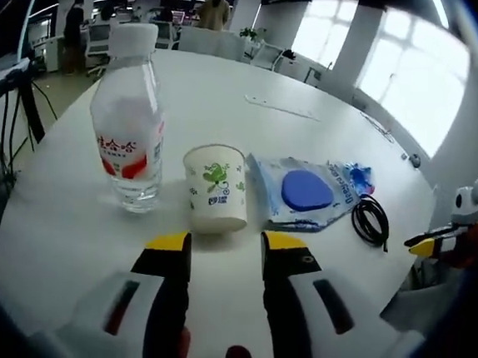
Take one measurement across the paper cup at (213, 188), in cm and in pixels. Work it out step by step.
Physical size ~ 5.5 cm
Endpoints: (188, 189), (245, 187)
Size in the image = sqrt((245 - 188)**2 + (189 - 187)**2) = 57 px
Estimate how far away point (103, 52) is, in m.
1.725
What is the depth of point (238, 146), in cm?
30.5
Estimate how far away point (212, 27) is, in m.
2.060
